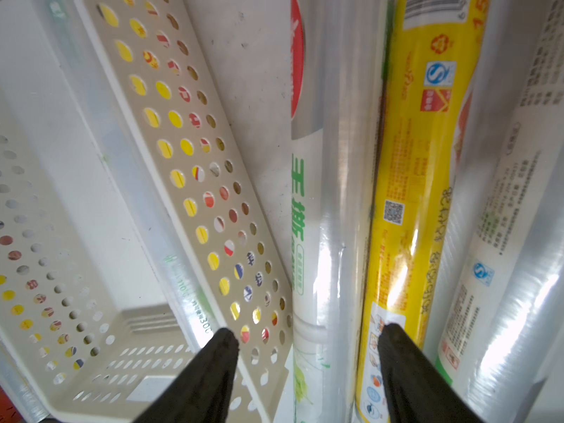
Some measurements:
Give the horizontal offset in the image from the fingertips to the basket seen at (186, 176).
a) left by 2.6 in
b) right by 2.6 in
a) left by 2.6 in
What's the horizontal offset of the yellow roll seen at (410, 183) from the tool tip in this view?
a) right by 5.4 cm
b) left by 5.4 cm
a) right by 5.4 cm
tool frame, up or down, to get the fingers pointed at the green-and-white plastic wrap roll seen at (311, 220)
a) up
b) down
a) up
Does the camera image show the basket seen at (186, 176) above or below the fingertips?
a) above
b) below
a) above
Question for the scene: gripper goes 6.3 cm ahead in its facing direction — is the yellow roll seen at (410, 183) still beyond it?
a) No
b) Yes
a) No
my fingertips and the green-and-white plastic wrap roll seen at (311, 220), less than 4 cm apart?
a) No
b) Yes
a) No
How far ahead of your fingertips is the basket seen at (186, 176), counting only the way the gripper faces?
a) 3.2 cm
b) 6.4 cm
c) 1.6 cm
b) 6.4 cm
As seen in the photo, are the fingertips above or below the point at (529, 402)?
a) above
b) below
a) above
